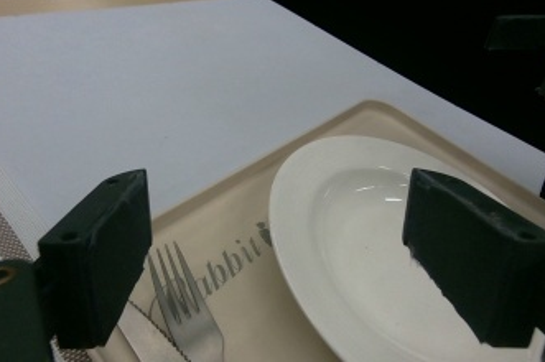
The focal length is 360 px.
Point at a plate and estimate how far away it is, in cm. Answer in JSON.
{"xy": [382, 316], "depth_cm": 22.3}
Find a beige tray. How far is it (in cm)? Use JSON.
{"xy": [214, 224], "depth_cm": 24.0}
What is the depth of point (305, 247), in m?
0.214
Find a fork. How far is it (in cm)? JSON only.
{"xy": [195, 333], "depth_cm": 18.6}
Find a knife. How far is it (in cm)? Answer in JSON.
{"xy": [152, 344], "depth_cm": 17.5}
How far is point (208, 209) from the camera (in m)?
0.248
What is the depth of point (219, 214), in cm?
24.7
